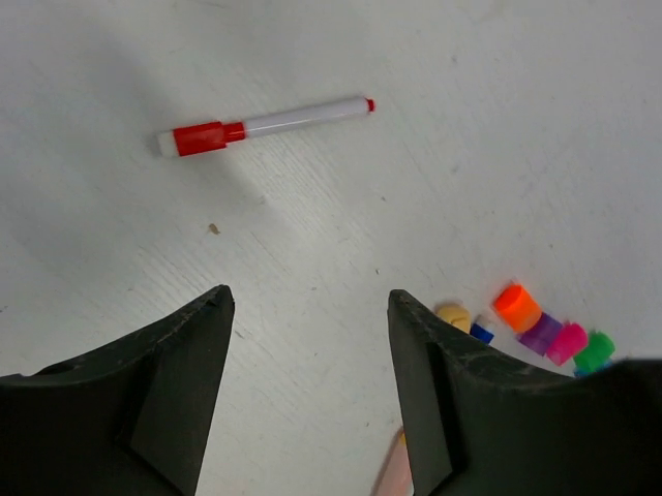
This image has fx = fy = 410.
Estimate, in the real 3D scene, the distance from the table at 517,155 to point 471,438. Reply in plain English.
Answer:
Measured in 3D, the distance from the table at 517,155 to point 471,438 is 0.250 meters.
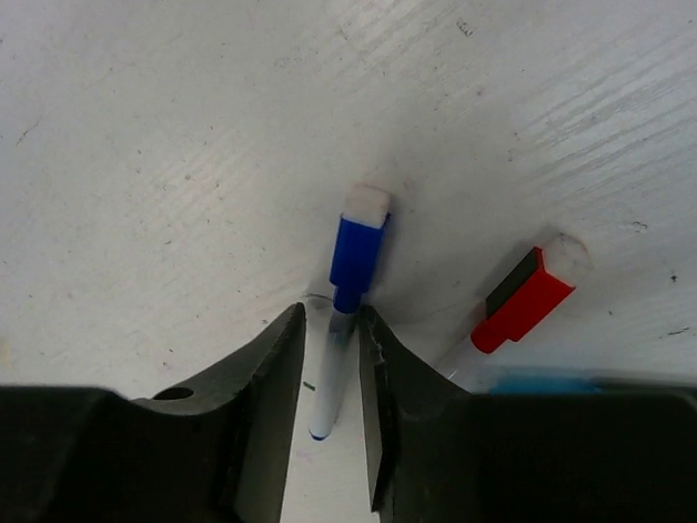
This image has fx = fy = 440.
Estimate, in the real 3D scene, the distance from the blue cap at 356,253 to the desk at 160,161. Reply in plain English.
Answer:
Measured in 3D, the distance from the blue cap at 356,253 to the desk at 160,161 is 0.072 meters.
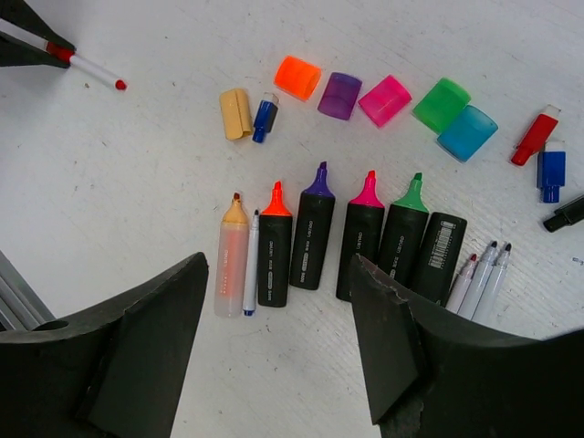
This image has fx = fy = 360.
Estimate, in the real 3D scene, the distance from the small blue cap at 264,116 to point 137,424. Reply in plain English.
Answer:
Measured in 3D, the distance from the small blue cap at 264,116 to point 137,424 is 0.247 meters.
